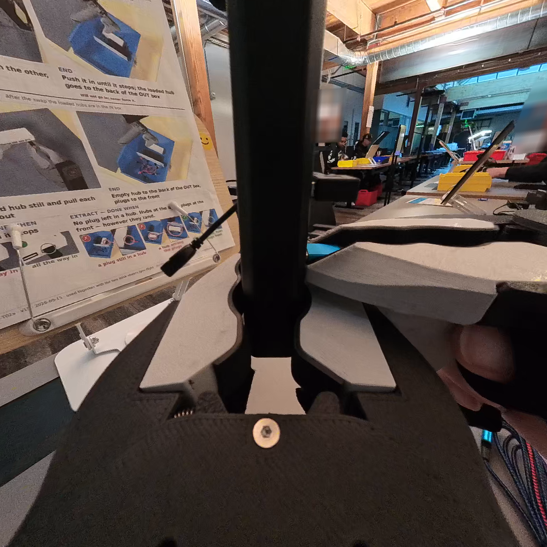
- Which object, pixel (269, 246) or pixel (96, 324), has more distance to the camera? Tell me briefly.
- Pixel (96, 324) is further.
- How far from pixel (536, 417) is pixel (163, 171)? Tell me briefly.
- Just about 0.375 metres.
- Looking at this photo, would you say pixel (98, 129) is nearer to the camera than pixel (536, 417)?
- No.
- distance from camera to pixel (163, 171)? Tell me briefly.
- About 0.300 metres from the camera.
- How far is pixel (22, 383) from where the picture was taken? Tell me briefly.
- It's roughly 0.317 metres from the lens.
